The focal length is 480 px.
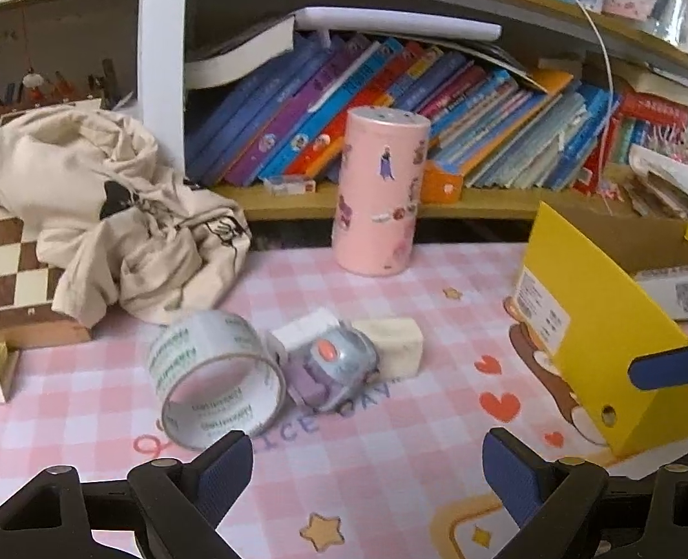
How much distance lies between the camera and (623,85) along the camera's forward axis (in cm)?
66.6

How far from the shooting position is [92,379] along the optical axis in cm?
33.9

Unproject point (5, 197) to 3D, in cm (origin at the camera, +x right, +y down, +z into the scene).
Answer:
(-26.4, -7.0, 30.5)

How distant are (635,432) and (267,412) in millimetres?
272

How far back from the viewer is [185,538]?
0.067 meters

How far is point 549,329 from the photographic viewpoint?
0.419m

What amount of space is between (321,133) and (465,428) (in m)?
0.392

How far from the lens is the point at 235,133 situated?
0.546m

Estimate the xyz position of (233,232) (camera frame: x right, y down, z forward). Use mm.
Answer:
(-108, -46, 463)

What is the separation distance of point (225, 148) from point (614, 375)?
0.476m

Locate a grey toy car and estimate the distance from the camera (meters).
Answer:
[333,364], 0.315 meters

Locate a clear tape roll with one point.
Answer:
(216, 380)

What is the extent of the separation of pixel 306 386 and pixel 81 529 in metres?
0.253

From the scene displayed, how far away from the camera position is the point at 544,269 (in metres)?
0.426

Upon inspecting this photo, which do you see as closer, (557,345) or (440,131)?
(557,345)

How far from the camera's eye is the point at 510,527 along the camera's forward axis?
0.866ft

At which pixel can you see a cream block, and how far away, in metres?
(391,337), 0.360 metres

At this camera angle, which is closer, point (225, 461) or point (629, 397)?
point (225, 461)

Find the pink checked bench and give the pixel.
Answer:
[64,432]

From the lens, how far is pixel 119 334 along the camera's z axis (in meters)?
0.390

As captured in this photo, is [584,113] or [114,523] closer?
[114,523]
